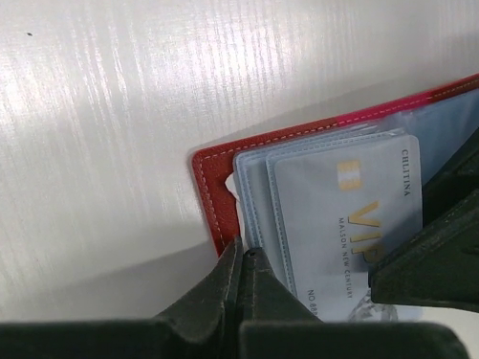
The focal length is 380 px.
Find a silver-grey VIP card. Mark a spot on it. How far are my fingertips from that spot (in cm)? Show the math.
Where the fingertips would meet: at (250, 255), depth ≈ 14.9 cm
Silver-grey VIP card: at (347, 193), depth ≈ 14.1 cm
Forward = object depth - fingertip depth = 14.1 - 14.9 = -0.8 cm
Right of the fingertips ≈ 3.7 cm
Down from the fingertips ≈ -2.4 cm
Straight-line distance = √(forward² + right² + down²) = √((-0.8)² + 3.7² + (-2.4)²) = 4.5 cm
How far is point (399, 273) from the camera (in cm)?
13.1
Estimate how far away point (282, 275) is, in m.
0.15
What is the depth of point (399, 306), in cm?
16.6
